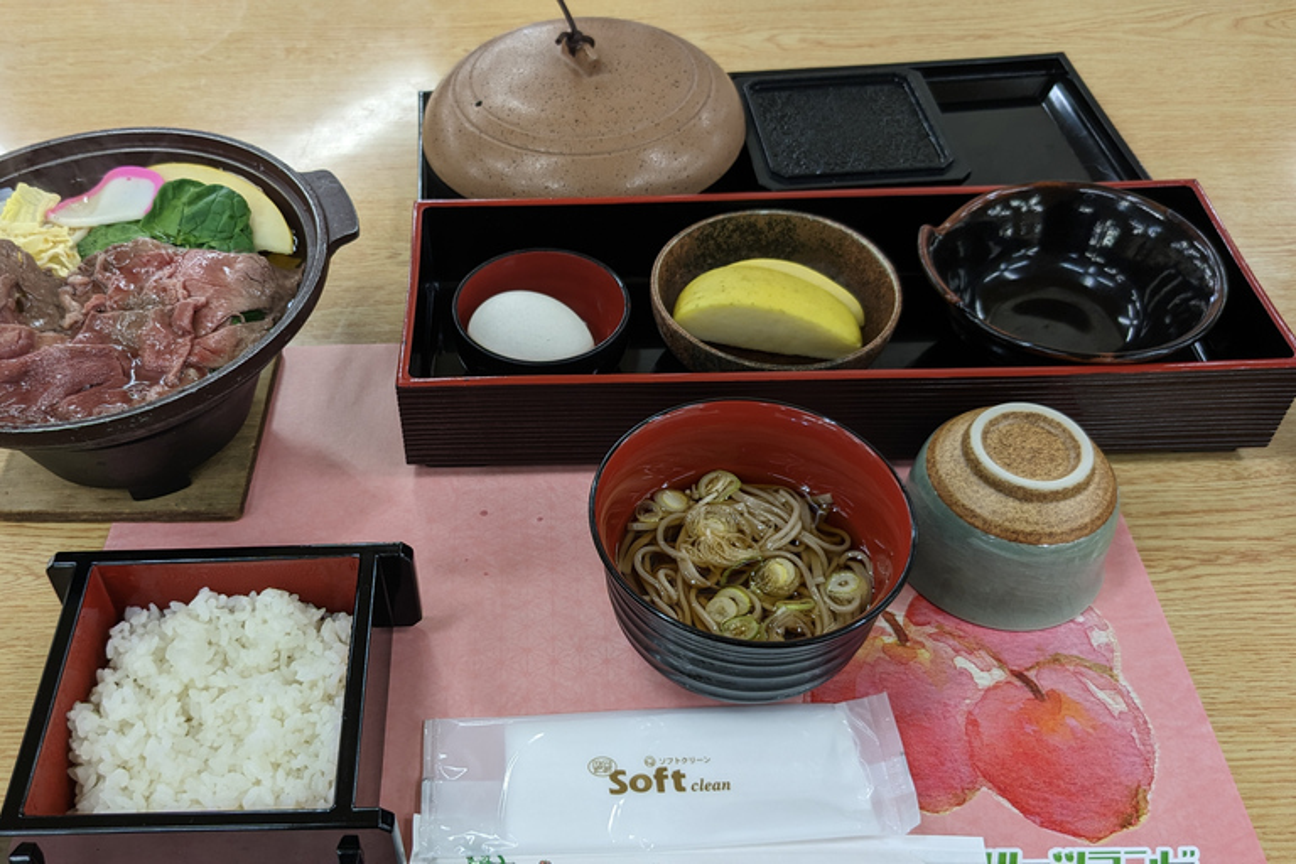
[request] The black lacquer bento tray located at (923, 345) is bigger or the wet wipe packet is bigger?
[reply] black lacquer bento tray
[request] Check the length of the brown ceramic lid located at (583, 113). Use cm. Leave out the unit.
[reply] 15.7
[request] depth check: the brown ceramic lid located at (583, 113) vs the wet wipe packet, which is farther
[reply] brown ceramic lid
